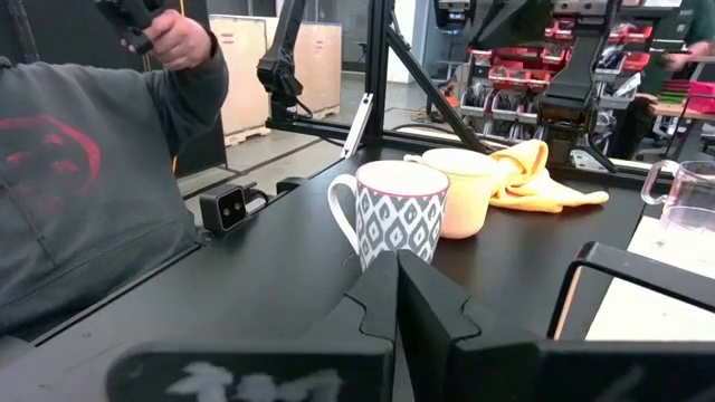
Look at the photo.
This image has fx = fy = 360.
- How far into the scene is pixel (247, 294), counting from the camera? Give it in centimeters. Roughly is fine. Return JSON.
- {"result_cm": 33}
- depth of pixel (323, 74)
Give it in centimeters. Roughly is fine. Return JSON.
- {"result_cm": 369}
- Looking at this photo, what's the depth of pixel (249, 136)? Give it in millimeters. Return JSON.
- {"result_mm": 3442}
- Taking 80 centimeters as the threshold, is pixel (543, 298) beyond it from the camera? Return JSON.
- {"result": false}
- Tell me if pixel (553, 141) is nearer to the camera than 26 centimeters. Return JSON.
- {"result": false}
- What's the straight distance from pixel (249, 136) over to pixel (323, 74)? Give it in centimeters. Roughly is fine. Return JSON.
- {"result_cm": 99}
